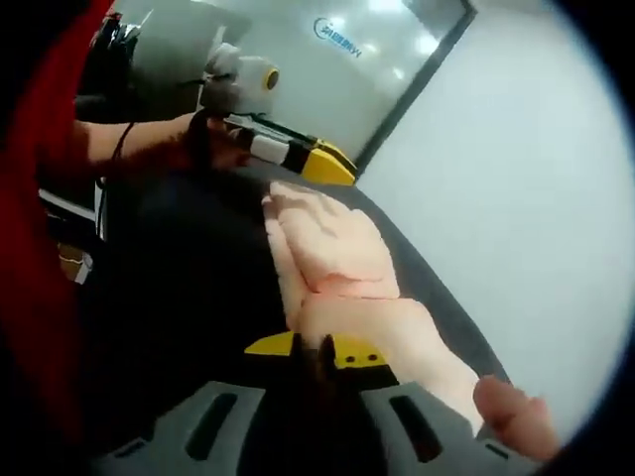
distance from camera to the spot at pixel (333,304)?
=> 139 mm.
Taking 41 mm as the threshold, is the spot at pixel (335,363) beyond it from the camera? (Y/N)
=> Y.
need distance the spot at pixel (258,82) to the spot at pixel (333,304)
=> 211 mm.
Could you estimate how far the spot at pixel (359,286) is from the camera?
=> 203 mm.
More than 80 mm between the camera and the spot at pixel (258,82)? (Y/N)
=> Y.
